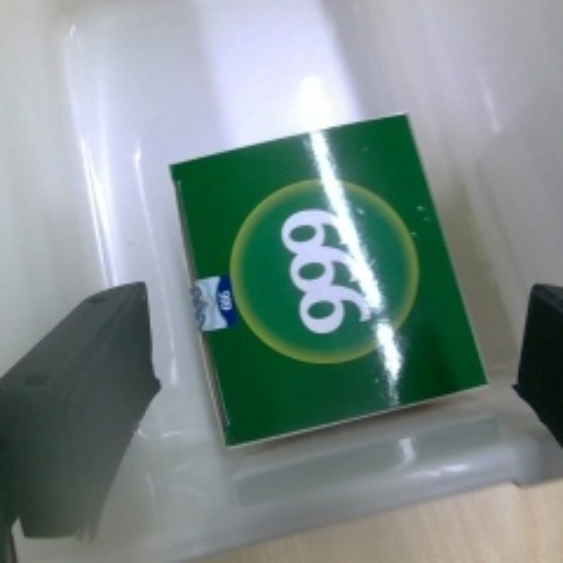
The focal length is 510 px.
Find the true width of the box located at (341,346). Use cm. My estimate is 7.3 centimeters.
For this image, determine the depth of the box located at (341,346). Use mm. 142 millimeters, roughly.
